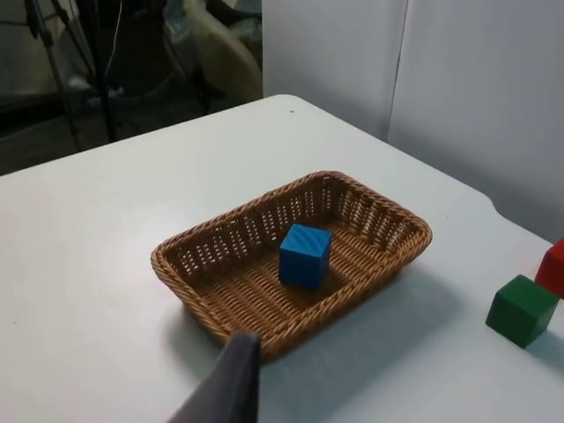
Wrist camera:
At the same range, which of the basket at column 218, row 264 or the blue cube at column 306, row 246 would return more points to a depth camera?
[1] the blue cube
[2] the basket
2

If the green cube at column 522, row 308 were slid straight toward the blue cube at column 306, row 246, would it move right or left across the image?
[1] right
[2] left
2

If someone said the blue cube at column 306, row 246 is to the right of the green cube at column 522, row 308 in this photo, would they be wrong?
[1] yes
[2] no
1

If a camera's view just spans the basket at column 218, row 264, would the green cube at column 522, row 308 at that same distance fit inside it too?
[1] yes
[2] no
1

